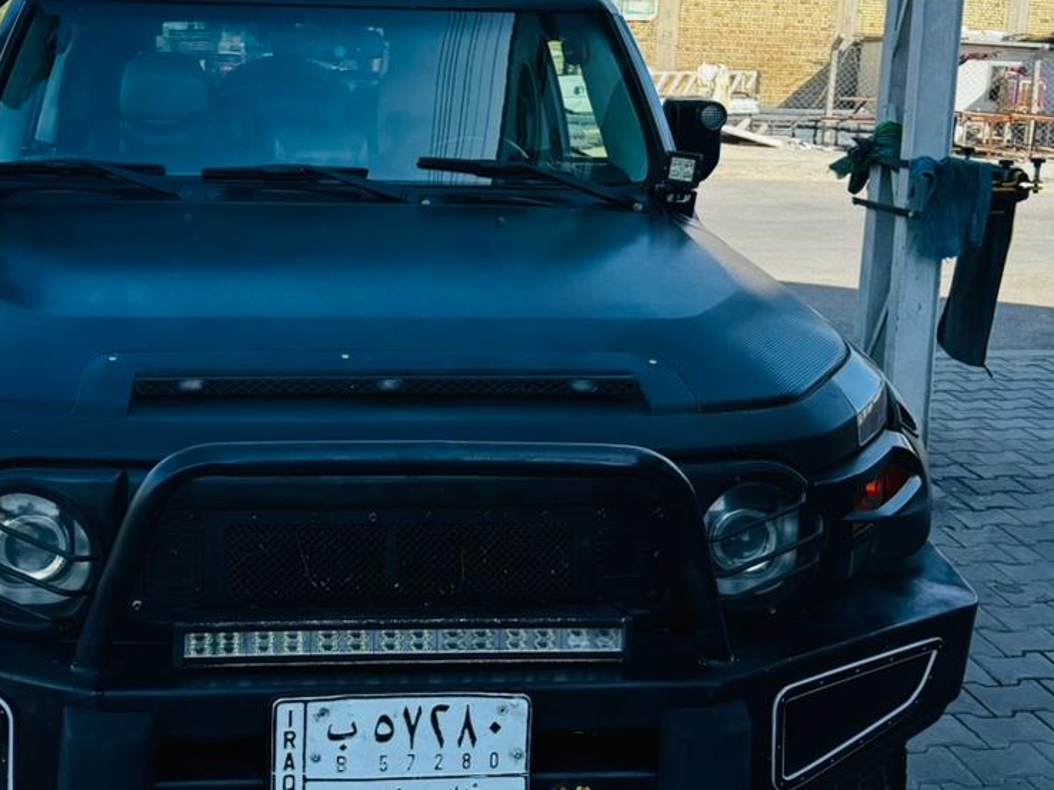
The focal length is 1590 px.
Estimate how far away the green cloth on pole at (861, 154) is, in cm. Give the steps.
Endpoints: (832, 174), (901, 126)
True size ≈ 33.3 cm
Size in the image = √((901 − 832)² + (174 − 126)²) = 84 px
Depth = focal length × true size ÷ size in the image = 1590 × 33.3 ÷ 84 = 630.3 cm
